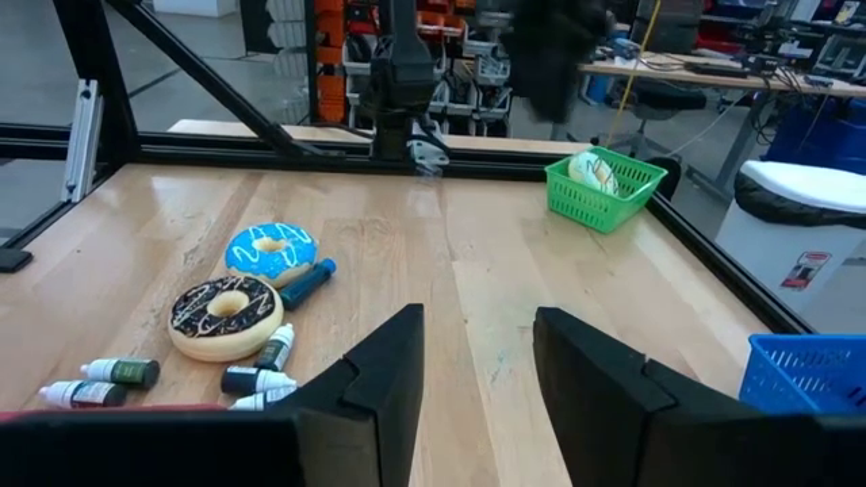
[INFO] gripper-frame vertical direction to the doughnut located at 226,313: down
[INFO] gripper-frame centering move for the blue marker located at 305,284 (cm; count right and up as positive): (-12.6, -11.3)
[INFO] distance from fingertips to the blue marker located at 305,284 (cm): 30.5
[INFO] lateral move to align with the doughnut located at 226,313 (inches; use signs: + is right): -6.8
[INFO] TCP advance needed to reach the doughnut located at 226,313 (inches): 7.9
